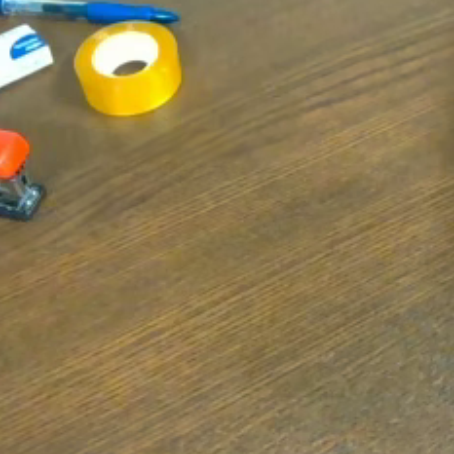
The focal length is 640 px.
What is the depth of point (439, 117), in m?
0.310
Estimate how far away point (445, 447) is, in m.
0.209
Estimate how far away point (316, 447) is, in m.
0.211
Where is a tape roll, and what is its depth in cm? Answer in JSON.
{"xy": [129, 69], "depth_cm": 32.8}
